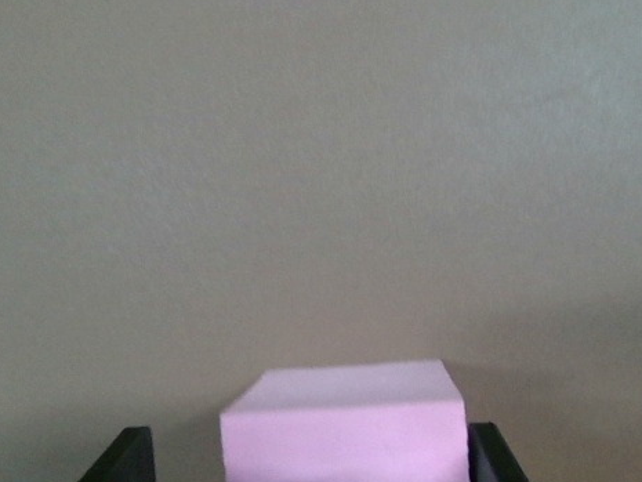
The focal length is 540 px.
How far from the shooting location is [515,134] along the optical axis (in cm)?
19.2

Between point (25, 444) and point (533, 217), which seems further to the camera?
point (25, 444)

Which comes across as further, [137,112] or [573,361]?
[137,112]

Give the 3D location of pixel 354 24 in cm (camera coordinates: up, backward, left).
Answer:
(8.2, -20.0, -1.3)

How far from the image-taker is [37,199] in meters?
0.213

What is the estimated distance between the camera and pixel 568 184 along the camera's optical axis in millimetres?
189

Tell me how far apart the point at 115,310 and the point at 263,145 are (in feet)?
0.276

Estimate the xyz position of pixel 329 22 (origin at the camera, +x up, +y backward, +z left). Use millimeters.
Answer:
(83, -201, -3)

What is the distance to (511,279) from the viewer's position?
190 mm

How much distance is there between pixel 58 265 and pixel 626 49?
229mm

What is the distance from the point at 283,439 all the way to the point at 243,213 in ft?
0.303

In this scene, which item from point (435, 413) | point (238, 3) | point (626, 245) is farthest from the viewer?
point (238, 3)

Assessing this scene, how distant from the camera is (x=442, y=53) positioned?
0.196 m

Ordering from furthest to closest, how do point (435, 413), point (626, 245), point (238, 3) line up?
1. point (238, 3)
2. point (626, 245)
3. point (435, 413)

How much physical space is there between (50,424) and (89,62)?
0.141 m

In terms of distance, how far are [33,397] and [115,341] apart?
0.128ft

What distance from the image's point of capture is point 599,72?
0.189 meters

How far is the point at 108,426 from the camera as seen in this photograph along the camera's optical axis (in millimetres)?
207

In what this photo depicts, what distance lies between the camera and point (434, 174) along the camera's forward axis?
7.65 inches

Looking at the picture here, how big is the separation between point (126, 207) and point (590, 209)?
0.567 ft

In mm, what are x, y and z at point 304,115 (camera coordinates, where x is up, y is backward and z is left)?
(47, -201, 6)

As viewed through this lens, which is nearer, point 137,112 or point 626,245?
point 626,245

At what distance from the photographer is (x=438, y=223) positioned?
194 mm
